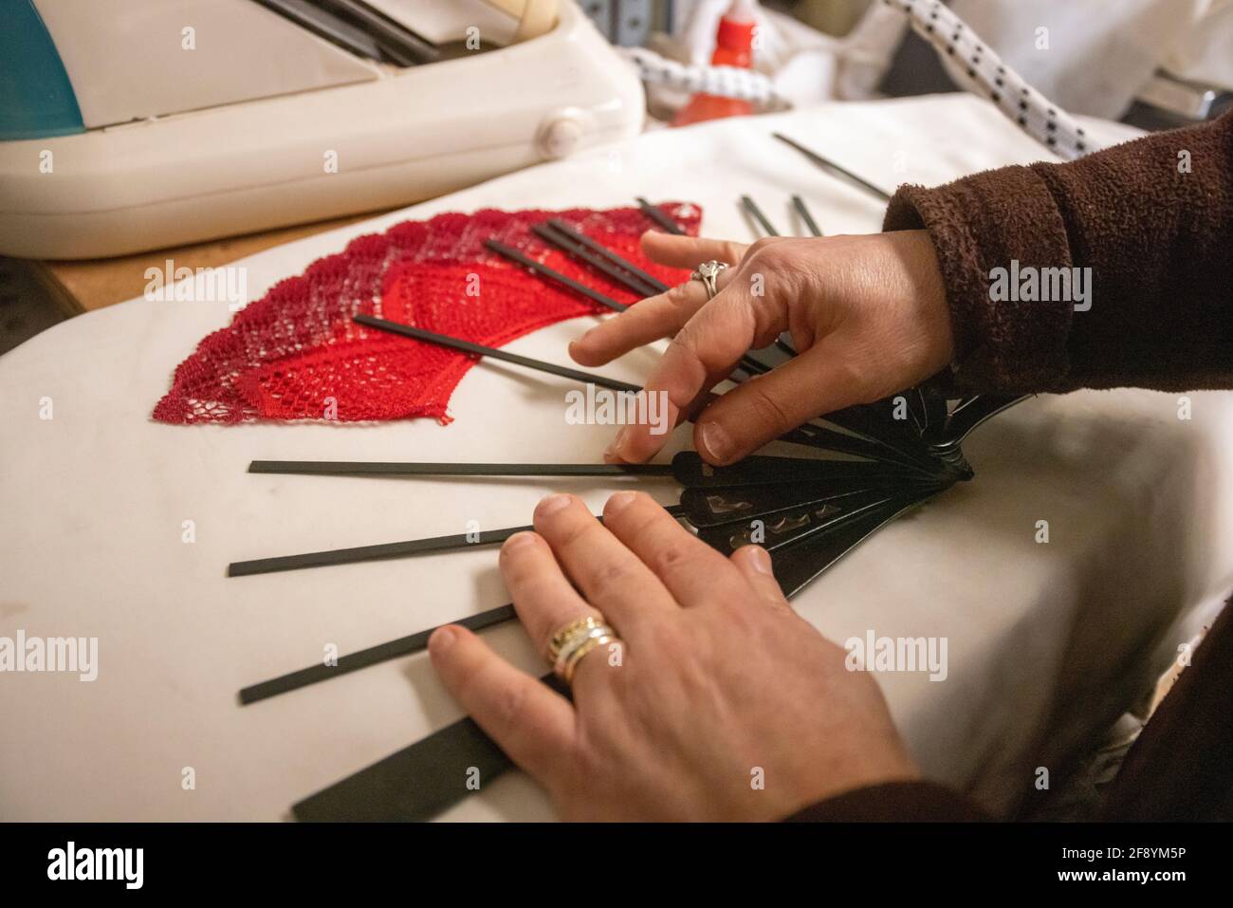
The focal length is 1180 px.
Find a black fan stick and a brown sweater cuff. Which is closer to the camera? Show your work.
Black fan stick: at (465, 739), depth ≈ 38.3 cm
Brown sweater cuff: at (969, 263), depth ≈ 44.5 cm
Comparison: 38.3 < 44.5
Answer: black fan stick
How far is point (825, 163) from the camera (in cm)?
69.6
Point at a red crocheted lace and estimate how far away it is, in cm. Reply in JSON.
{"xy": [397, 287], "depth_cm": 56.6}
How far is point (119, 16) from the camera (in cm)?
57.3
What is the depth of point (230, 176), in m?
0.612
